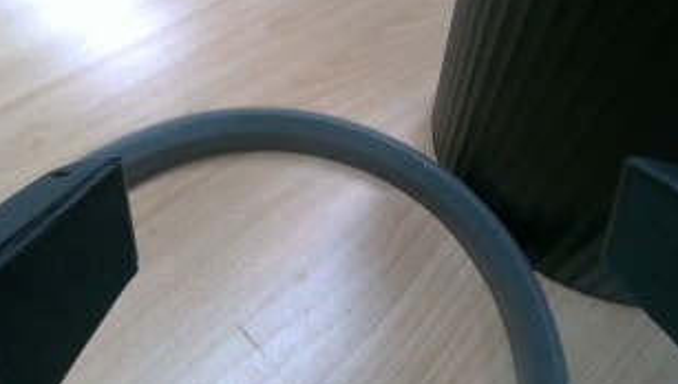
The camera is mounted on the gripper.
Operator: Guess how far the spot at x=486, y=171 is from the lens.
Robot: 8.7 inches.
Operator: Checking: how far is the spot at x=308, y=23 from my camera right now?
Robot: 12.9 inches.
Operator: Which is further into the scene, the spot at x=445, y=334 or the spot at x=420, y=131?
Robot: The spot at x=420, y=131.
Operator: Looking at this photo, what's the depth of the spot at x=350, y=367?
Robot: 8.1 inches.
Operator: Find the distance between the spot at x=486, y=171 and the spot at x=308, y=23.
Robot: 6.9 inches.
Operator: Along the viewing direction, how far away is the spot at x=350, y=272?
Robot: 9.0 inches.
Operator: Guess how far the spot at x=208, y=113 is from the lens.
Robot: 10.3 inches.
